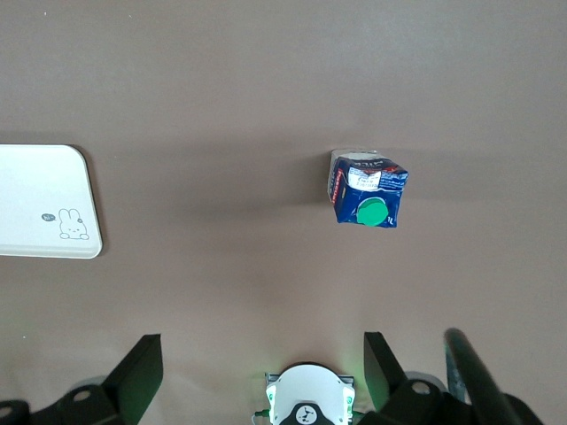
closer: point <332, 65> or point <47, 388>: Point <332, 65>
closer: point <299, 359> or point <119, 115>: Point <119, 115>
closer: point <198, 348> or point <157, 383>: Point <157, 383>
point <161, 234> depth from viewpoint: 638 millimetres
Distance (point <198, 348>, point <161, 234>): 270 millimetres
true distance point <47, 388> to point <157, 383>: 918 millimetres
